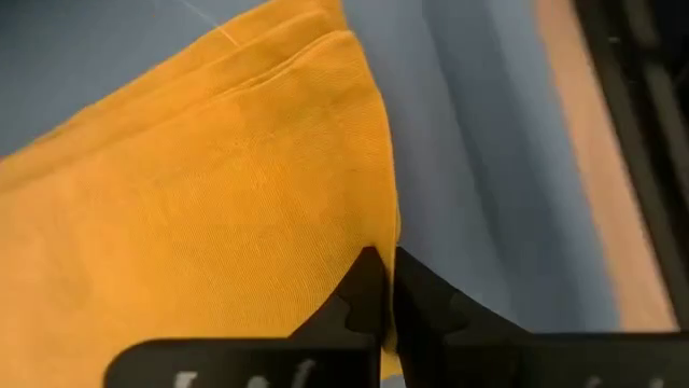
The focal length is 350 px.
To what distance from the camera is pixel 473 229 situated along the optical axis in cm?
11.2

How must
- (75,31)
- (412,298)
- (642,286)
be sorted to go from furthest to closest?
(75,31) > (642,286) > (412,298)

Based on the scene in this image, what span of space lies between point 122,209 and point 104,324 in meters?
0.045

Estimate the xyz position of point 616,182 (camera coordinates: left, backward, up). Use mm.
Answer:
(-77, -99, 4)

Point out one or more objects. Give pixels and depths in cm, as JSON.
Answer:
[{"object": "yellow napkin", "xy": [215, 205], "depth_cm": 11.4}]

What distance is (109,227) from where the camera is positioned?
120mm

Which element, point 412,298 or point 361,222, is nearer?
point 412,298

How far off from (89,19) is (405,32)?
11.1 centimetres

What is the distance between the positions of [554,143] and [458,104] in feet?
0.097

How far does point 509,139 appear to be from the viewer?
0.096 metres

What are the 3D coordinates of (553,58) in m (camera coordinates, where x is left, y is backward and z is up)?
(-0.056, -0.094, 0.038)

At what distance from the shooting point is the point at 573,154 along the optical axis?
94 millimetres

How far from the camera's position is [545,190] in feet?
0.302

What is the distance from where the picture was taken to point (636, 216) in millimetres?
100

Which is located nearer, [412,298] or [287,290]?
[412,298]

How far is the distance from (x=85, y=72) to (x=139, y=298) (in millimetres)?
83

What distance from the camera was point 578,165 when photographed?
0.314ft

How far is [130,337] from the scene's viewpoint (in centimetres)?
12.6
